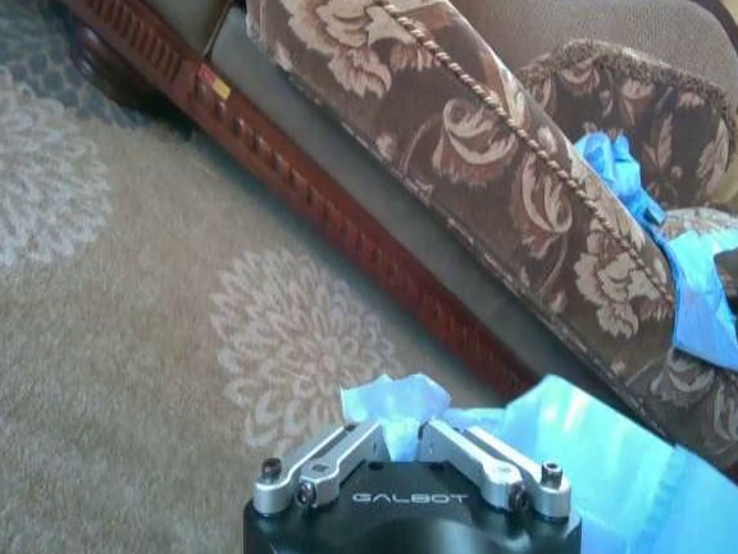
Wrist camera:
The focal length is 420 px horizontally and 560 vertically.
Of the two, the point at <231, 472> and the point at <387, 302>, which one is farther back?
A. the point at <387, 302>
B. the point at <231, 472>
A.
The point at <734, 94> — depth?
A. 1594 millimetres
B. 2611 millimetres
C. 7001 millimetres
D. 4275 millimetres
A.
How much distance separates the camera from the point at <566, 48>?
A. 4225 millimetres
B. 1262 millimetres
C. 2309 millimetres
B.
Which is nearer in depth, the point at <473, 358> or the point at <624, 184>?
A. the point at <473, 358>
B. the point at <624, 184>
A.
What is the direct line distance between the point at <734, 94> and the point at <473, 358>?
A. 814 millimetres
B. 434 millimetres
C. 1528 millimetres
C.
